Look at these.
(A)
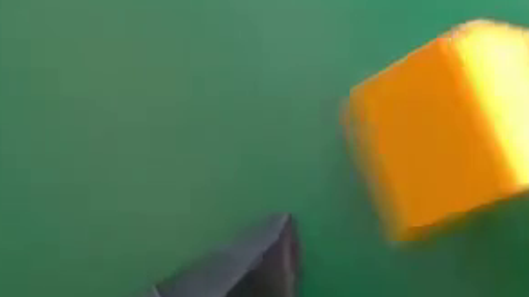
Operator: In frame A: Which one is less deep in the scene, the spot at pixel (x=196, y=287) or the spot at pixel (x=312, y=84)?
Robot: the spot at pixel (x=196, y=287)
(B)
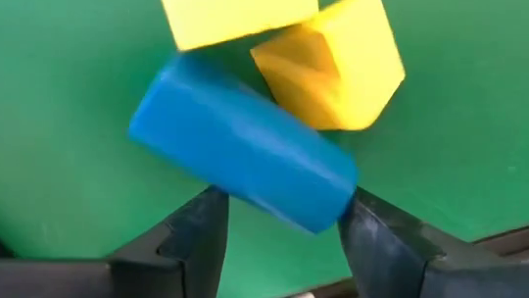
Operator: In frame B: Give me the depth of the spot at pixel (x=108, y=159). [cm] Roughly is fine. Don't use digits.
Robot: eleven centimetres
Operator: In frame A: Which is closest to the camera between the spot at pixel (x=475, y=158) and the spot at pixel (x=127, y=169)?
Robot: the spot at pixel (x=475, y=158)
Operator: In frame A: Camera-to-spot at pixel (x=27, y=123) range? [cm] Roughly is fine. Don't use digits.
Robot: thirteen centimetres
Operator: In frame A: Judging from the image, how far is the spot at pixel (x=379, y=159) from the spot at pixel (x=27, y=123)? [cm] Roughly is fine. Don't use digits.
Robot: seven centimetres
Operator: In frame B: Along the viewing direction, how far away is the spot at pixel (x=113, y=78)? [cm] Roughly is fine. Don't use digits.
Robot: ten centimetres
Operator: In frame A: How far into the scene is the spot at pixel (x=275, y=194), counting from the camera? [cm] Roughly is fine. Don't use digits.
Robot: twelve centimetres
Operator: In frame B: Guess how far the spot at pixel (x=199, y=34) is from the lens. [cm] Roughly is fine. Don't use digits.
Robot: six centimetres
